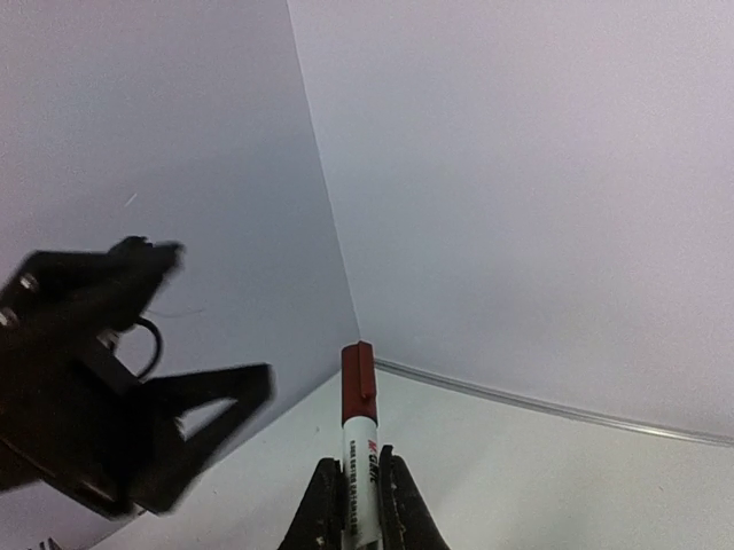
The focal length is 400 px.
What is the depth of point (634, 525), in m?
0.329
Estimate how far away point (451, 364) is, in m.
0.729
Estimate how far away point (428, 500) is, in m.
0.468
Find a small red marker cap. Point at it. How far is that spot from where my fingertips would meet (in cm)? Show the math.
Where the fingertips would meet: at (366, 475), depth ~ 9.4 cm
Small red marker cap: at (358, 360), depth ~ 12.7 cm
Forward = object depth - fingertip depth = 12.7 - 9.4 = 3.3 cm
Right of the fingertips ~ -0.2 cm
Down from the fingertips ~ -2.4 cm
Total distance = sqrt(forward**2 + right**2 + down**2) = sqrt(3.3**2 + (-0.2)**2 + (-2.4)**2) = 4.1 cm
